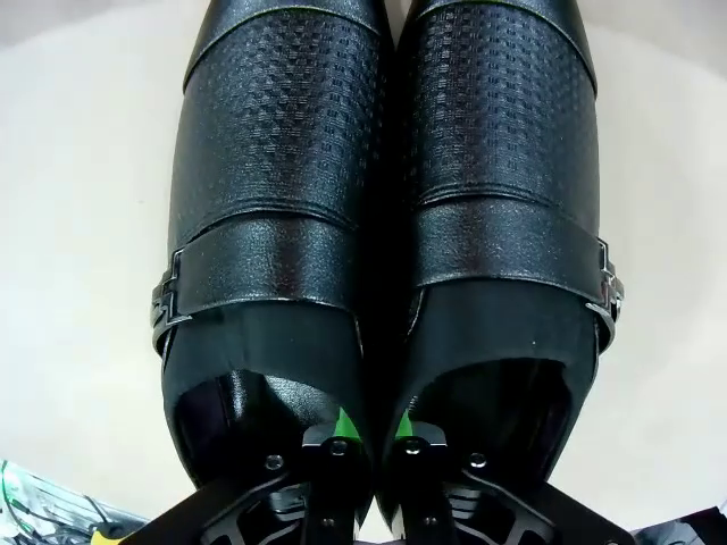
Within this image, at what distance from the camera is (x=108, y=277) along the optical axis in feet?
0.616

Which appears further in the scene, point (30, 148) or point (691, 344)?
point (691, 344)

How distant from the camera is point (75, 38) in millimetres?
148

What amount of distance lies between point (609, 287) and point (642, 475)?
0.707 ft

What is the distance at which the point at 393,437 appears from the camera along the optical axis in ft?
0.328

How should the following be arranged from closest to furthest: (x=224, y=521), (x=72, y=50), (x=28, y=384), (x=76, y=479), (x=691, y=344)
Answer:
(x=224, y=521) → (x=72, y=50) → (x=691, y=344) → (x=28, y=384) → (x=76, y=479)

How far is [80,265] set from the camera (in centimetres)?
18.6

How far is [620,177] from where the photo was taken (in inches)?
6.42

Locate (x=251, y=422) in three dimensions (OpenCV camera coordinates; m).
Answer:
(-0.035, 0.044, 0.119)

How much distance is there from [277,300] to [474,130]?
0.236 ft

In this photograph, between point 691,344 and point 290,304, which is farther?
point 691,344

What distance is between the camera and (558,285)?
96 mm

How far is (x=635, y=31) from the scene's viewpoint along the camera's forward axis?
139 mm

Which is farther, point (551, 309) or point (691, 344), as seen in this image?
point (691, 344)

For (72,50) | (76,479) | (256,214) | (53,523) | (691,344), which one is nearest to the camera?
(256,214)

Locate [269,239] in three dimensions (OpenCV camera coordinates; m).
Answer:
(-0.024, -0.010, 0.100)

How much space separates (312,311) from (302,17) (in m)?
0.090

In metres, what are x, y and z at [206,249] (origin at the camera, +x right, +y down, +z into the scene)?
(-0.042, -0.008, 0.104)

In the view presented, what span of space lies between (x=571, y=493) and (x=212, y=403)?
0.238 meters

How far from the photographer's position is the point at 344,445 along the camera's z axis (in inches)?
3.86

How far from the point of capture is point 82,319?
196mm

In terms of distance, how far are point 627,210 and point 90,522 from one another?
729 mm

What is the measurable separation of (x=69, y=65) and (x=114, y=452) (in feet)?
0.793
